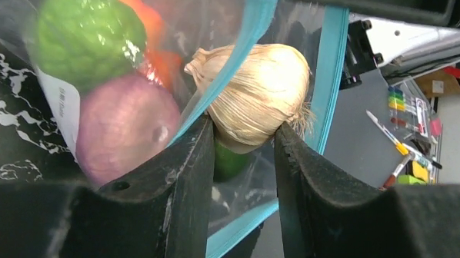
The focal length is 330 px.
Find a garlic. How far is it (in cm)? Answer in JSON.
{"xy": [258, 104], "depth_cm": 13.2}
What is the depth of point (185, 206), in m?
0.085
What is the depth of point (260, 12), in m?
0.121
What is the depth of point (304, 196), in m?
0.076
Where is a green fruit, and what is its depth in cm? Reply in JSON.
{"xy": [88, 47], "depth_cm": 21.4}
